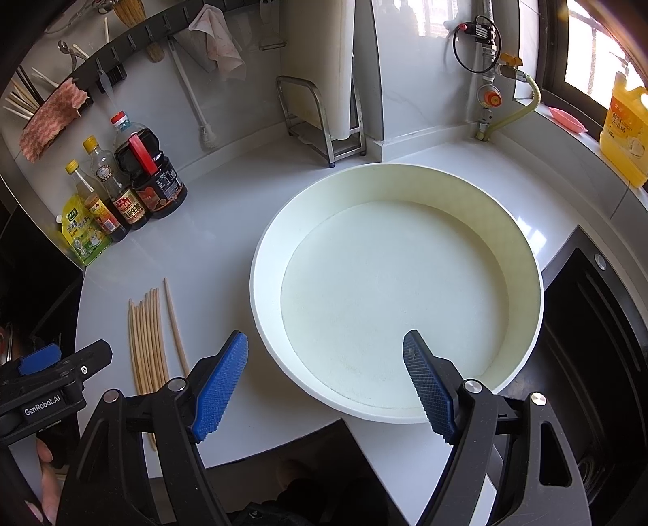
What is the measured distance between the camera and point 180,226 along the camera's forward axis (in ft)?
1.395

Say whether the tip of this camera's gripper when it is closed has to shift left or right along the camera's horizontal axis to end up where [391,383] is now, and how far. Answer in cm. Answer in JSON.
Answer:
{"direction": "right", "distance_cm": 5.9}

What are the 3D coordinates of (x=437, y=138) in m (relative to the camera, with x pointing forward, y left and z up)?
(0.430, -0.237, 0.292)

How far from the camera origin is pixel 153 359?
27.6cm

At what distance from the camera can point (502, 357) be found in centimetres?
18.7

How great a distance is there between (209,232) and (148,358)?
0.769 feet

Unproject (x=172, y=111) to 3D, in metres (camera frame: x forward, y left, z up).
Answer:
(0.380, 0.336, 0.361)

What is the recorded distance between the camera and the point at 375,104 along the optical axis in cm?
35.0

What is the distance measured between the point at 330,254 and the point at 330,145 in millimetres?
231

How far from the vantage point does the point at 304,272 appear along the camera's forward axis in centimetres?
28.8

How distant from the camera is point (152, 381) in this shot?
0.259 meters

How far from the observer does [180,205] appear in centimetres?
47.0

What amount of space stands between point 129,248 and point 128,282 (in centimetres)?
11.2

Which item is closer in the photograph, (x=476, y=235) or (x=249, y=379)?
(x=249, y=379)

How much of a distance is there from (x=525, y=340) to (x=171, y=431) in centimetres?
24.3

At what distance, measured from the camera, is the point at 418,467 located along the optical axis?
0.579 ft

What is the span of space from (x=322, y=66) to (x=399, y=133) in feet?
0.637

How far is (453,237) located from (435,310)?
10.7 cm

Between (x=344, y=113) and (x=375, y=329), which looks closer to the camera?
(x=375, y=329)

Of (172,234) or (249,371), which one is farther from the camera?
(172,234)

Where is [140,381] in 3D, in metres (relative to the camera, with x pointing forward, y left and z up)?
(0.260, 0.266, -0.151)

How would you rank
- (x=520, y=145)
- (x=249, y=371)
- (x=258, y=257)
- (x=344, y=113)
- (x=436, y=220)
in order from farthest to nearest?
(x=520, y=145), (x=344, y=113), (x=436, y=220), (x=249, y=371), (x=258, y=257)

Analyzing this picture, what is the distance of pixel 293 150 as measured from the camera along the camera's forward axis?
504mm

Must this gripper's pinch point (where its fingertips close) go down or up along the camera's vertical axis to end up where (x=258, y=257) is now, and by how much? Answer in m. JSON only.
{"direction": "up", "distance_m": 0.055}

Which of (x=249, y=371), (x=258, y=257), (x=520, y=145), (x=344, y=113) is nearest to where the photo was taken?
(x=258, y=257)

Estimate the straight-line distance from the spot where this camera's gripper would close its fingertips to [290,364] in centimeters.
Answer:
7.9

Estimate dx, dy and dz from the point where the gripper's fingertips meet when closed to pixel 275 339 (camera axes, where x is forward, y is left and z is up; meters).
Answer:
(0.081, 0.045, -0.019)
